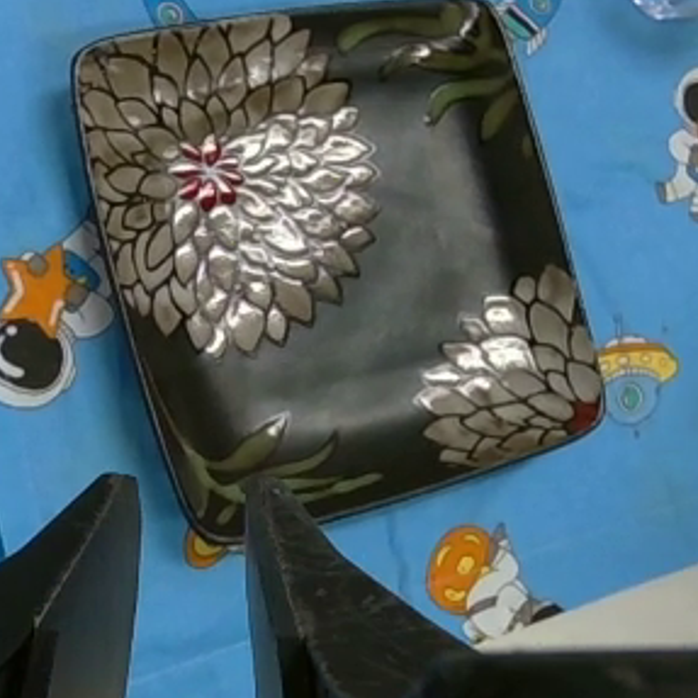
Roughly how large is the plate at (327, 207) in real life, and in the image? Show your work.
True size ≈ 19.5 cm
Edge pixels: (273, 13), (402, 498)
Apparent size = sqrt((402 - 273)^2 + (498 - 13)^2) = 502 px
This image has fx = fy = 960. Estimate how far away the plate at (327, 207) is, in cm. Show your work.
Distance = focal length * true size / apparent size = 960 * 19.5 / 502 = 37.3 cm
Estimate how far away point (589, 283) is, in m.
0.429
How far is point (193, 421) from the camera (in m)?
0.353
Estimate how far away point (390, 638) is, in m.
0.083
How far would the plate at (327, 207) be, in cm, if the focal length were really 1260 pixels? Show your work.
Distance = focal length * true size / apparent size = 1260 * 19.5 / 502 = 48.9 cm
